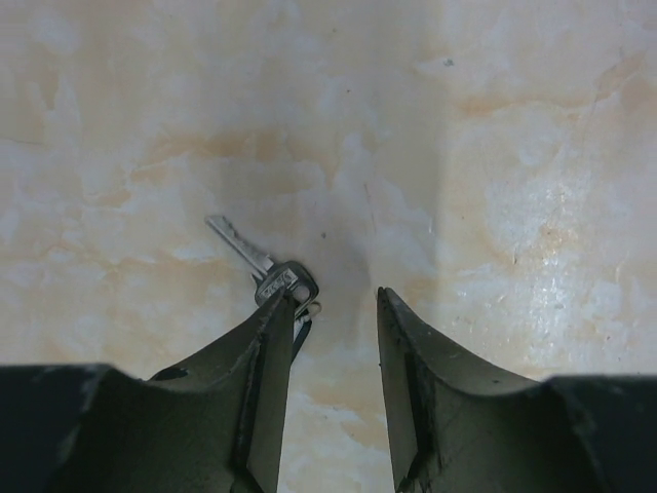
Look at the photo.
### How long would a straight line from the surface at 424,348 to the surface at 27,215 be, in inches? No need to be exact.
roughly 7 in

### Does the gap between the lens and the surface at 235,429 exceed 1.2 in?
yes

### how far away is the surface at 192,142 from the camera in this shot
Give it in inches. No need to be exact.
roughly 6 in

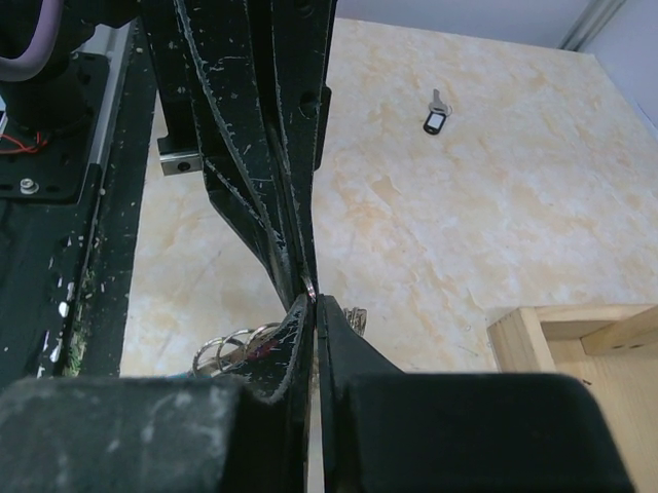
### How long would a straight line from the surface at 283,83 to the surface at 599,315 be, in inches? No need to be exact.
roughly 13 in

### Does the gap between the lens and the surface at 315,201 exceed 10 in?
yes

### how far away is the surface at 283,83 from the camera in this shot
Give it in inches. No need to be exact.
roughly 6 in

